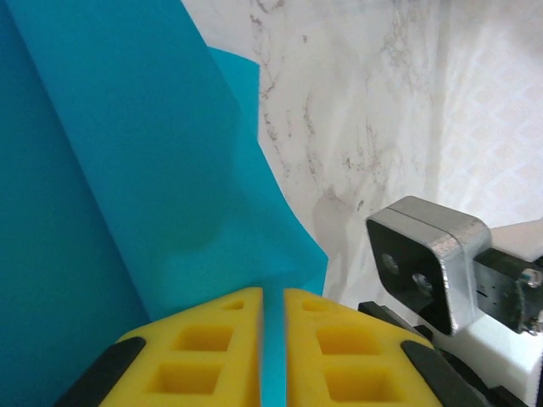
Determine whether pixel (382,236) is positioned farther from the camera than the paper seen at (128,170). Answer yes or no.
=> Yes
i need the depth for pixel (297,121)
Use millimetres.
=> 147 millimetres
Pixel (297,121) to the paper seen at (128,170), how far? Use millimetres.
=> 96 millimetres
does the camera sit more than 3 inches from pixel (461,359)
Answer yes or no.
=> Yes
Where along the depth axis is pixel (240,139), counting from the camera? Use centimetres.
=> 8.0 centimetres
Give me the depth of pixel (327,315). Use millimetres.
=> 73 millimetres
